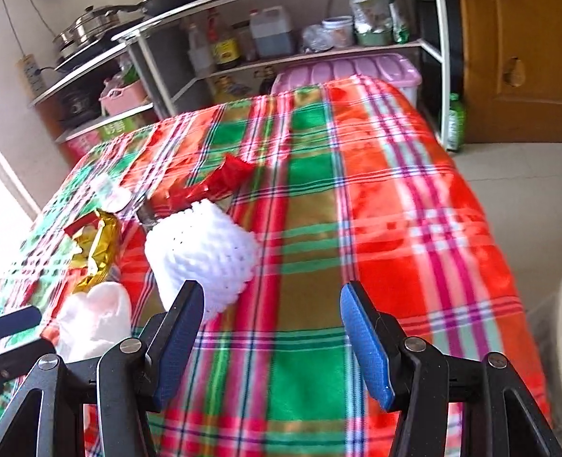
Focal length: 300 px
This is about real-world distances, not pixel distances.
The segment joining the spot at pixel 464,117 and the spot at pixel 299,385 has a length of 1144 mm.
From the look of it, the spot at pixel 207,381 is 163 mm from the camera.
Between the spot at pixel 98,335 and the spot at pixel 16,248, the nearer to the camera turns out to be the spot at pixel 98,335.
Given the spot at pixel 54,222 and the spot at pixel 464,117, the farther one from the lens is the spot at pixel 464,117.
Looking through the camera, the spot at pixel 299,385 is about 150 mm away.
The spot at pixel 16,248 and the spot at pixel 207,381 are 417 mm apart.
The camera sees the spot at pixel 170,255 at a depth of 170 mm.
